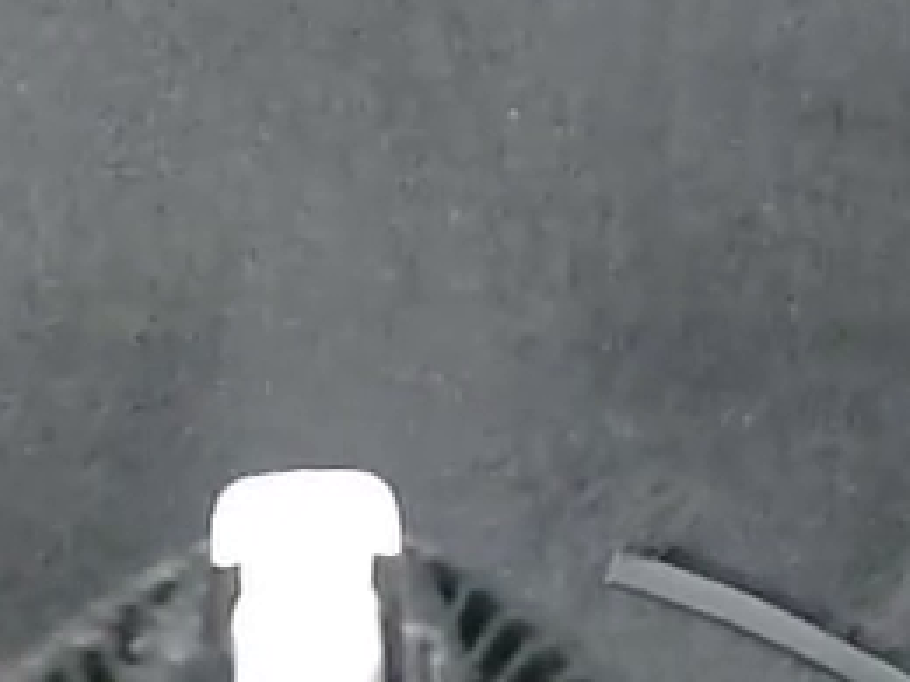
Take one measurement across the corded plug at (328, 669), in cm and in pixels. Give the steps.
Actual size ≈ 1.2 cm
Edge pixels: (232, 669), (386, 669)
Size in pixels = 386 - 232 = 154 px
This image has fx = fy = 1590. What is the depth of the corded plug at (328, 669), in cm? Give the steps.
Depth = focal length · actual size / size in pixels = 1590 · 1.2 / 154 = 12.4 cm
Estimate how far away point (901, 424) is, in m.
0.197
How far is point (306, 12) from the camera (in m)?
0.188
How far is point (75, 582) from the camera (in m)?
0.189
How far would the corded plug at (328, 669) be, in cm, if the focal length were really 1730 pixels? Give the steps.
Depth = focal length · actual size / size in pixels = 1730 · 1.2 / 154 = 13.5 cm
